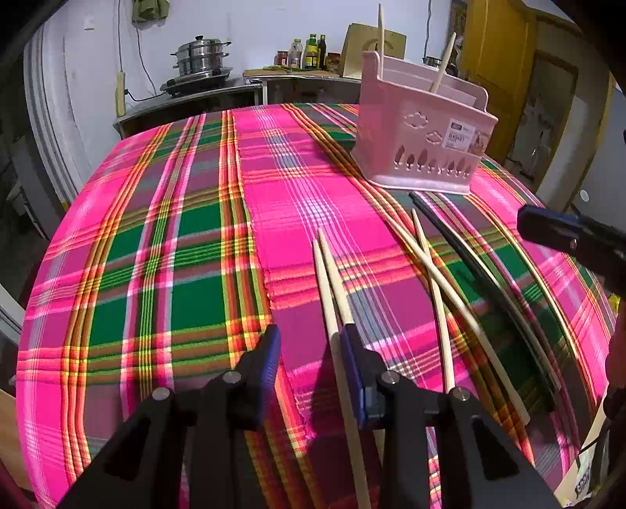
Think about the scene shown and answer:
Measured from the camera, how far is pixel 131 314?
0.420 feet

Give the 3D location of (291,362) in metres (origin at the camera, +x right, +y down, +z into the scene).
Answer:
(-0.010, 0.049, 0.120)

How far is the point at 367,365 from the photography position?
8.6cm

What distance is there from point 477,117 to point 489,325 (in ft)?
0.665

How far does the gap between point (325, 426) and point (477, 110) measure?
292 mm

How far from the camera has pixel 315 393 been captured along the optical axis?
11.0 cm

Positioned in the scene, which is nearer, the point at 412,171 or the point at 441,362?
the point at 441,362

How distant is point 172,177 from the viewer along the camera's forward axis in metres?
0.233

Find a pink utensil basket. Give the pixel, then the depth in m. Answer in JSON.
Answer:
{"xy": [423, 148], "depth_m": 0.201}

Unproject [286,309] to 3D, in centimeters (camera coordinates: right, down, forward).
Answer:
(-1.3, 2.3, 13.9)

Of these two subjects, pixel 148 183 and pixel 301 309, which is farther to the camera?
pixel 148 183

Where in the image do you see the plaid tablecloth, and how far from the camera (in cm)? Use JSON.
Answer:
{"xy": [176, 243], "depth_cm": 16.8}

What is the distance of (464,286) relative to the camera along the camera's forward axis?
0.512 ft

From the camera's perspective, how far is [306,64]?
3.440 ft

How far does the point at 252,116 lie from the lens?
0.381 metres

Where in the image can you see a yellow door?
[493,74]

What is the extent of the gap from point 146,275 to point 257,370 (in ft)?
0.405

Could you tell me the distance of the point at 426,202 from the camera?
221 mm

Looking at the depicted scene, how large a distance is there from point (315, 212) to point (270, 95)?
1.320 metres

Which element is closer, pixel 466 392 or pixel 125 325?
pixel 466 392
